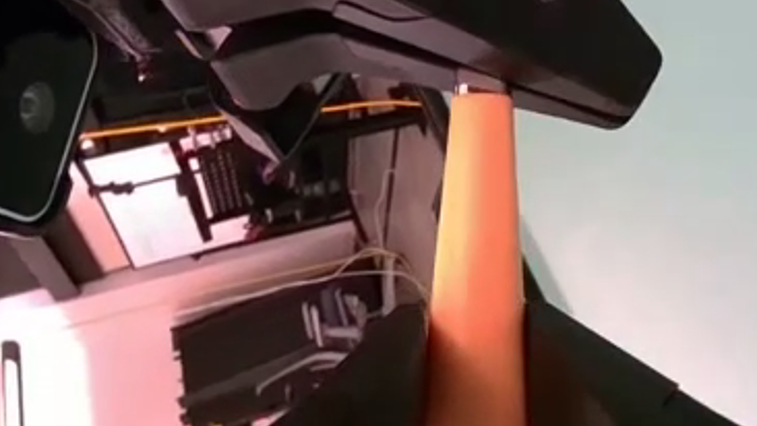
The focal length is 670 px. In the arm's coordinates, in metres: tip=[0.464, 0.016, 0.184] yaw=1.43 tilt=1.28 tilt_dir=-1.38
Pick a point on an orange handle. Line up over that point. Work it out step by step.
Orange handle: at (472, 424)
Where the gripper would land: right of the picture
Error right in the picture ≈ 0.021 m (measured parallel to the ground, though from here the point appears left of the landing spot)
Error up in the picture ≈ 0.005 m
Picture right, in the arm's axes = (cos(yaw), sin(yaw)) = (cos(1.43), sin(1.43)) = (0.140, 0.990)
Picture up, in the arm's axes = (-sin(yaw), cos(yaw)) = (-0.990, 0.140)
Move = error right · picture right + error up · picture up = 0.021 · (0.140, 0.990) + 0.005 · (-0.990, 0.140) = (-0.002, 0.021) m
New position = tip + move = (0.464, 0.016) + (-0.002, 0.021) = (0.462, 0.037) m
Distance to move = √((-0.002)² + 0.021²) = 0.021 m
Already lined up (within 0.02 m)? 0.021 ≥ 0.02, so no
